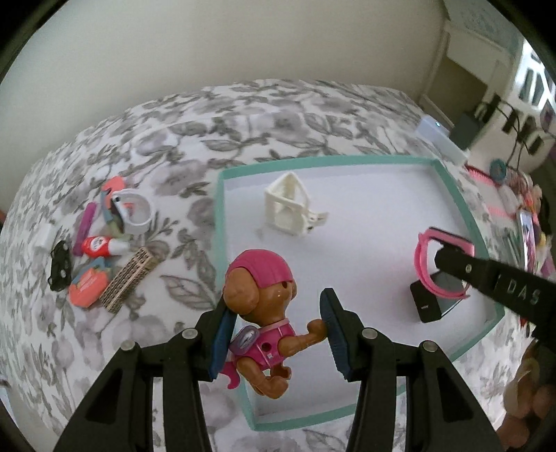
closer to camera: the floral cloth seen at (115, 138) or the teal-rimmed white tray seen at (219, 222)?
teal-rimmed white tray
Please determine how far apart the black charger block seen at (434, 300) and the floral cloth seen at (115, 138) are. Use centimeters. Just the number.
54.3
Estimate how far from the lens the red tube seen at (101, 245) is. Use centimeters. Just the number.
17.7
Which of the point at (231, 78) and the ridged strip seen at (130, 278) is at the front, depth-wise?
ridged strip seen at (130, 278)
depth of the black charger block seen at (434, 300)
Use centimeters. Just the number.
14.2
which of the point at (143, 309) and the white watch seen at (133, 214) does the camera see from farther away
white watch seen at (133, 214)
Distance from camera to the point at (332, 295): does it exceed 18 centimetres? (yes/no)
no
